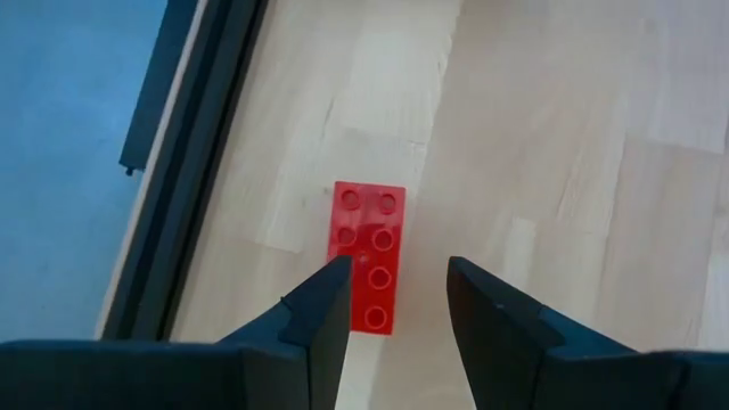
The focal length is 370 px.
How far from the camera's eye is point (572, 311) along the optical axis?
17.1 centimetres

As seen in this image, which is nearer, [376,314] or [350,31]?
[376,314]

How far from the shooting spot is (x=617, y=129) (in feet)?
0.594

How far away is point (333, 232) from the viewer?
0.526 ft

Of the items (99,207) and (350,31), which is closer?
(350,31)

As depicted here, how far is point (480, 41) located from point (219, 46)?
0.430 ft

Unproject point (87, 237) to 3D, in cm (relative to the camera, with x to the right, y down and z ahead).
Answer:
(-76.0, 7.7, 98.9)

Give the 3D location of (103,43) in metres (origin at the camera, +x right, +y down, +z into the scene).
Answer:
(-0.771, -0.482, 1.063)

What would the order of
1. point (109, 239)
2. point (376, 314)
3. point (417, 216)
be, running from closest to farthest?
point (376, 314) → point (417, 216) → point (109, 239)

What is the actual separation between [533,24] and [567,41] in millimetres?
19

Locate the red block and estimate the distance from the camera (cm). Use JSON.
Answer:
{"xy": [369, 256], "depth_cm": 15.8}

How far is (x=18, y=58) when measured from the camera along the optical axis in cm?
106.5

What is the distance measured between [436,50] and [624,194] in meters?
0.116

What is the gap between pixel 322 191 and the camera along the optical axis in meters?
0.182

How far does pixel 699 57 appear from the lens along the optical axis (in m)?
0.184

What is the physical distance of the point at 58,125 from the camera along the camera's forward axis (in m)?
1.033

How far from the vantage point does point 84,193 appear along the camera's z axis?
3.295 ft

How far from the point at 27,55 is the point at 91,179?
0.435 metres
